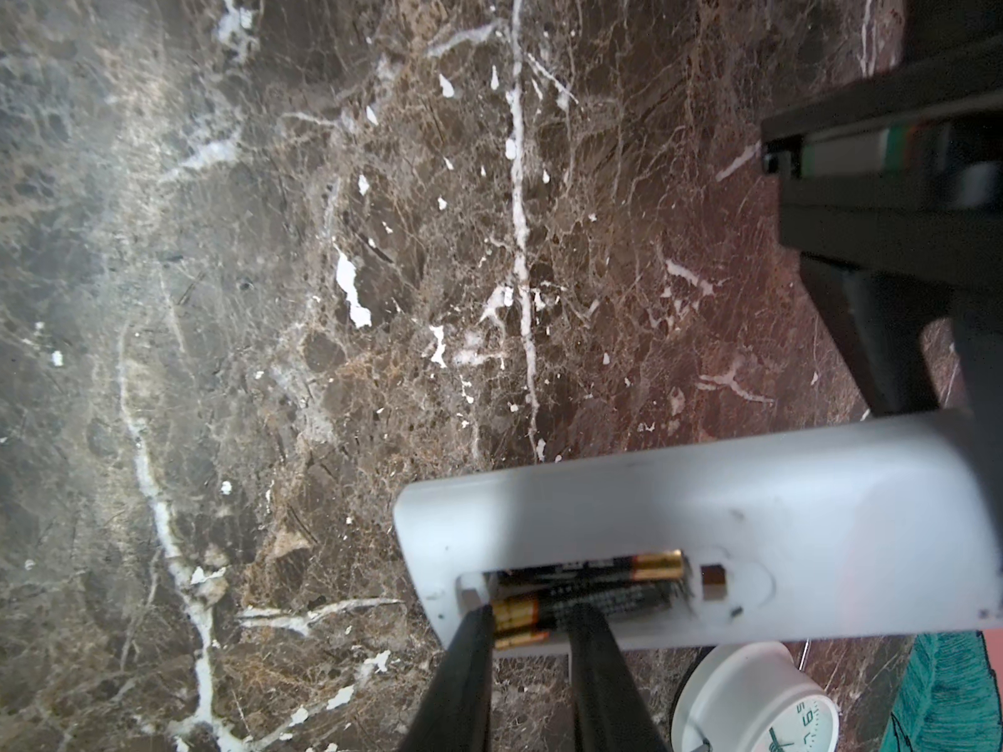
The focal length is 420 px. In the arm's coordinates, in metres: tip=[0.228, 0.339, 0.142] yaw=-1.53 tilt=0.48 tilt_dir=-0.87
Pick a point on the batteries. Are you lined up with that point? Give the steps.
Batteries: at (622, 595)
Where the gripper would land: (524, 631)
Gap right in the image ≈ 0.017 m
Gap up in the image ≈ 0.011 m
Image right, in the arm's axes = (cos(yaw), sin(yaw)) = (cos(-1.53), sin(-1.53)) = (0.041, -0.999)
Image up, in the arm's axes = (-sin(yaw), cos(yaw)) = (0.999, 0.041)
Move = gap right × image right + gap up × image up = 0.017 × (0.041, -0.999) + 0.011 × (0.999, 0.041) = (0.012, -0.017) m
Target = tip + move = (0.228, 0.339) + (0.012, -0.017) = (0.240, 0.322) m
Distance to move = √(0.012² + (-0.017)²) = 0.021 m
Lined up (within 0.02 m)? 0.021 ≥ 0.02, so no
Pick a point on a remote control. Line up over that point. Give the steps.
Remote control: at (713, 515)
Where the gripper would land: (524, 631)
Gap right in the image ≈ 0.029 m
Gap up in the image ≈ 0.030 m
Image right, in the arm's axes = (cos(yaw), sin(yaw)) = (cos(-1.53), sin(-1.53)) = (0.041, -0.999)
Image up, in the arm's axes = (-sin(yaw), cos(yaw)) = (0.999, 0.041)
Move = gap right × image right + gap up × image up = 0.029 × (0.041, -0.999) + 0.030 × (0.999, 0.041) = (0.031, -0.028) m
Target = tip + move = (0.228, 0.339) + (0.031, -0.028) = (0.259, 0.311) m
Distance to move = √(0.031² + (-0.028)²) = 0.042 m
Lined up to begin with (within 0.02 m)? 0.042 ≥ 0.02, so no
